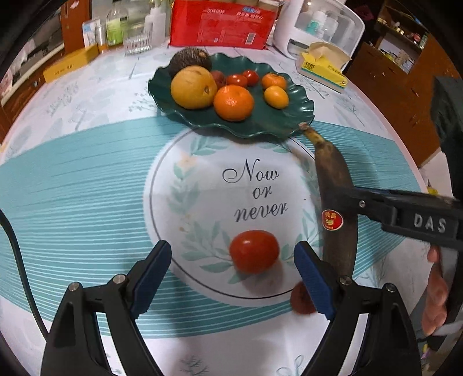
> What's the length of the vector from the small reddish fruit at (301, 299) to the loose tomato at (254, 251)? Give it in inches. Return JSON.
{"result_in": 2.4}
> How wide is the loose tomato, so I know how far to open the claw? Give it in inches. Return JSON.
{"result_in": 1.4}
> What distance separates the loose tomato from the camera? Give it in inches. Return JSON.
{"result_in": 4.5}
